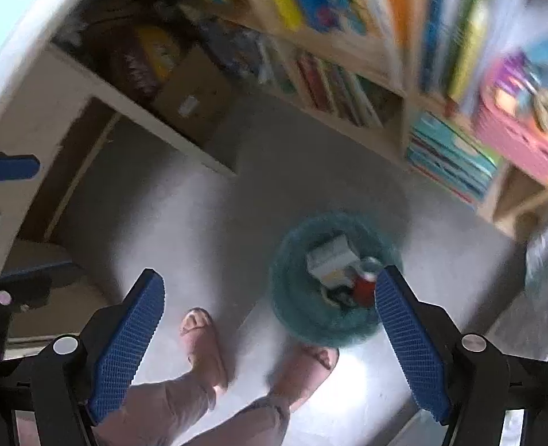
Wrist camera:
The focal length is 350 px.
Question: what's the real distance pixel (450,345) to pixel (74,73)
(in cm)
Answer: Straight line: 50.9 cm.

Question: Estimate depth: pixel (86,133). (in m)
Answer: Roughly 1.007 m.

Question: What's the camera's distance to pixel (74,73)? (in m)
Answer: I'd estimate 0.397 m.

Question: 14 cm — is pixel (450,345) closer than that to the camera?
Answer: Yes.

